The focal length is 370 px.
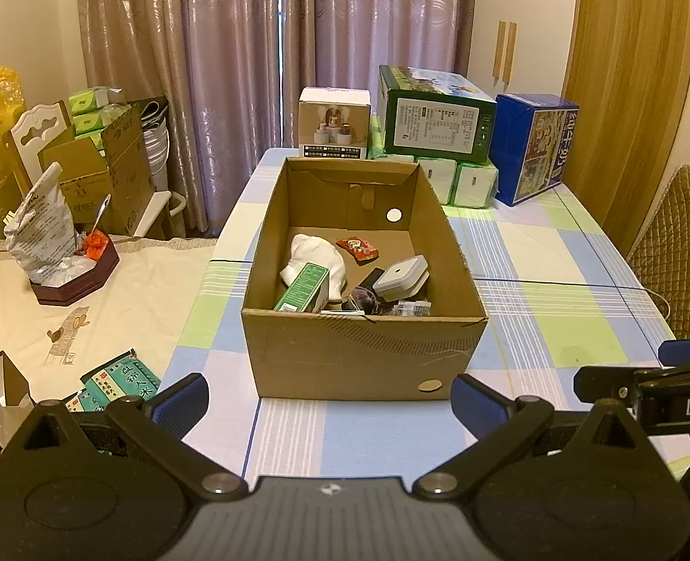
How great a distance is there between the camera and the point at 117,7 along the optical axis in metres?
1.142

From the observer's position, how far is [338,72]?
1.449 metres

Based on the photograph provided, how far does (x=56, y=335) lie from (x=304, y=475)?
2.684ft

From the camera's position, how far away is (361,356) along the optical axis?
33.0 cm

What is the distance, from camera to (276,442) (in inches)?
13.38

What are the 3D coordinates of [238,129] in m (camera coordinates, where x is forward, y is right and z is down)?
(1.631, -0.506, -0.728)

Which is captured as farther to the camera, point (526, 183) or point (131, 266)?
point (131, 266)

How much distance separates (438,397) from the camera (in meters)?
0.382

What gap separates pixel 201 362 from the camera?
0.406 metres

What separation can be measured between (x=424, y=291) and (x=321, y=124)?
373 mm

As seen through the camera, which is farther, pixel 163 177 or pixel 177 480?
pixel 163 177

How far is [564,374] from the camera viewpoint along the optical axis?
41.6 centimetres

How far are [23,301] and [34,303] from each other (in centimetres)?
5.2

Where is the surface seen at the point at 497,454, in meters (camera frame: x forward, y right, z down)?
(0.068, 0.033, 0.037)

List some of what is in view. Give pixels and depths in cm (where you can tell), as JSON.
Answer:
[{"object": "white case", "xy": [400, 274], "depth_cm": 47.6}, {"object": "red packet", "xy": [357, 247], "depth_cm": 56.8}, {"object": "green carton", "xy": [302, 289], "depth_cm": 41.9}, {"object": "box", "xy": [364, 289], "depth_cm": 45.9}, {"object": "white cloth", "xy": [313, 257]}]

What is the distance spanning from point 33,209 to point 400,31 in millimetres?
1531

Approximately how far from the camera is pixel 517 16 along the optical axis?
87.6cm

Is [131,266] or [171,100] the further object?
[171,100]
